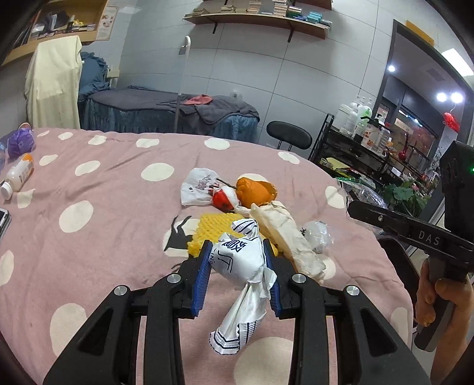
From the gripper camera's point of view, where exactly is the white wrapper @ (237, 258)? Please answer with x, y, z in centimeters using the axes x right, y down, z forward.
[0.0, 3.3, 9.6]
